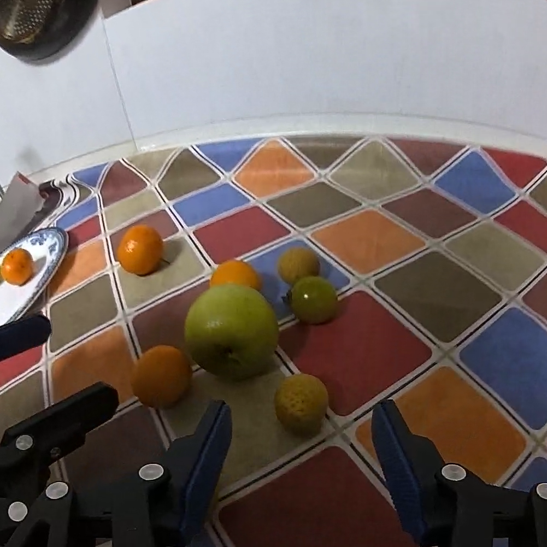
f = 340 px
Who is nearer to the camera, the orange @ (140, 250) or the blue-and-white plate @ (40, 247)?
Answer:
orange
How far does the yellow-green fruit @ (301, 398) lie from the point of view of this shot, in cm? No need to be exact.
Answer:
15
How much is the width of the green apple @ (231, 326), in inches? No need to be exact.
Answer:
2
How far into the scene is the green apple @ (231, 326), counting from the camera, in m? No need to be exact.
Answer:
0.16
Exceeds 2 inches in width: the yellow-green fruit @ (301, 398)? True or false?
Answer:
false
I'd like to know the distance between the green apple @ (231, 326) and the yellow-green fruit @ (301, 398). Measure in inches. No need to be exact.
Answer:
2
